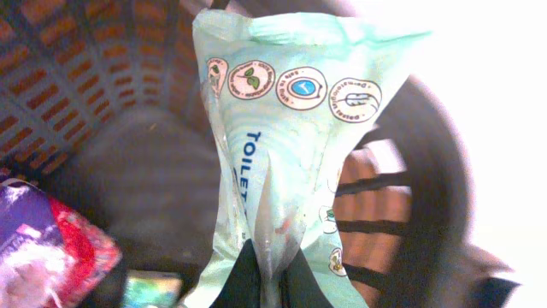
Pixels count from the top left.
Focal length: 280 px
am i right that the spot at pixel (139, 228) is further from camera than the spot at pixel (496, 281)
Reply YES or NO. NO.
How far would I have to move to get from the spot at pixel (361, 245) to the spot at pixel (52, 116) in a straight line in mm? 271 mm.
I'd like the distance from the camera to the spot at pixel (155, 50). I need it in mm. 246 mm.
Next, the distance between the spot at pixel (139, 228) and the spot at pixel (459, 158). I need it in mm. 313 mm.
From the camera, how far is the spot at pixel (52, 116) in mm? 231 mm.
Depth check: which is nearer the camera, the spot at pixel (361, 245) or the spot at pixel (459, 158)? The spot at pixel (459, 158).
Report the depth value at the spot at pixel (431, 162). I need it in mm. 175 mm.
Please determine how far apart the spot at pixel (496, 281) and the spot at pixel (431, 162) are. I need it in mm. 456 mm.
